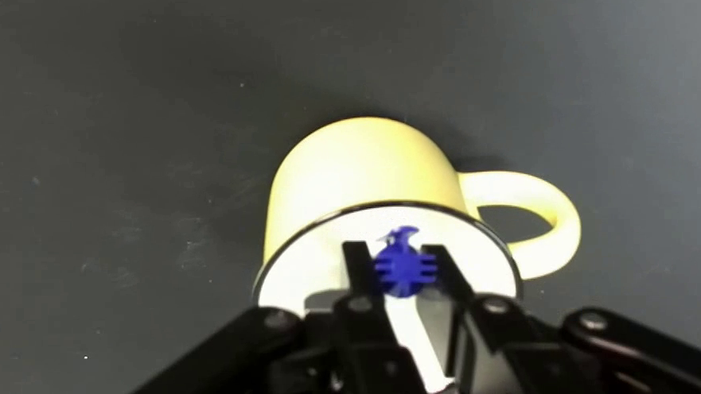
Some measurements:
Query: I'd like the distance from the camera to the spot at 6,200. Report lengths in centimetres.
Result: Close to 26.8 cm.
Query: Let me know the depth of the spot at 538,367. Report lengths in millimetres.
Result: Estimated at 101 mm.
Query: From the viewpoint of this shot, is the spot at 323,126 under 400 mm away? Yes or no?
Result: Yes
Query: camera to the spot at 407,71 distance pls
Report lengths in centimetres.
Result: 25.4 cm or so.
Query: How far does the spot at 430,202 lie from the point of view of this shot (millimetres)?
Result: Close to 191 mm.
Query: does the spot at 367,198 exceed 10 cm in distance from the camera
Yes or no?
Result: Yes
